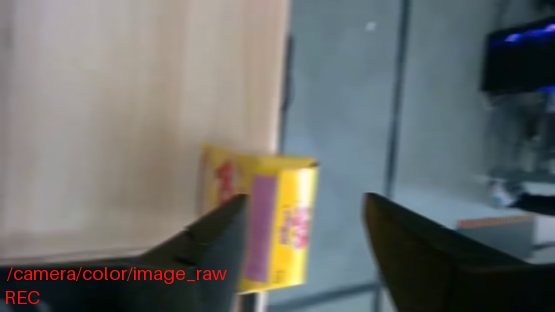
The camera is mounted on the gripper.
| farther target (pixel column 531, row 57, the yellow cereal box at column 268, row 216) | Pixel column 531, row 57 |
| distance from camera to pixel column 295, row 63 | 1.40 metres |
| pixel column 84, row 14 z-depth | 0.20 metres |
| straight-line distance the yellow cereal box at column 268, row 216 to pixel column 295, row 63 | 1.35 metres |
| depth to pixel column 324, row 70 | 1.49 metres |
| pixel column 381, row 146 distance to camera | 1.72 metres |
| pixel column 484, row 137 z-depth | 2.32 metres |
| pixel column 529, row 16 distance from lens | 2.59 metres |
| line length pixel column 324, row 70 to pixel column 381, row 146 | 0.60 metres |
